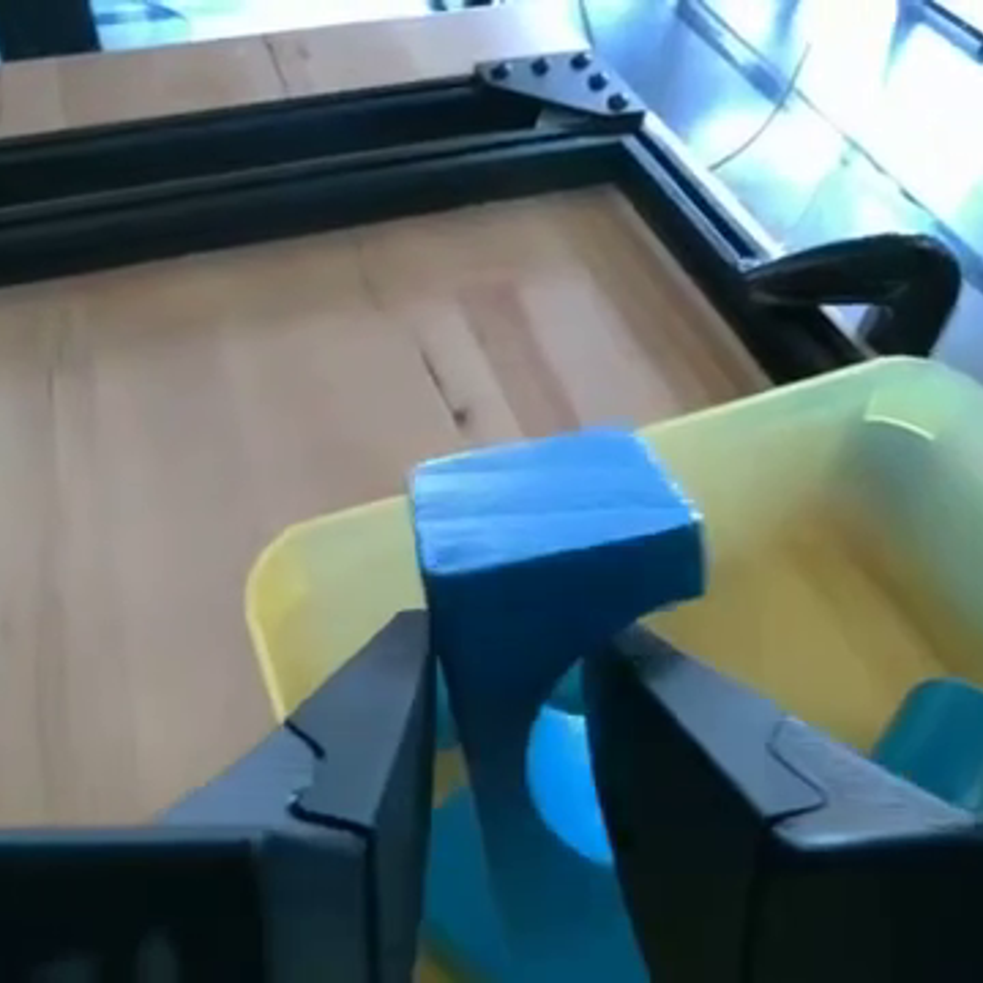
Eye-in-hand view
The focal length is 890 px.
Depth-wise, along the approach, the yellow bin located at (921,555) lies in front of the fingers by 12.7 centimetres.
For the fingers to line up with the yellow bin, the hand should shift 12.5 centimetres right.
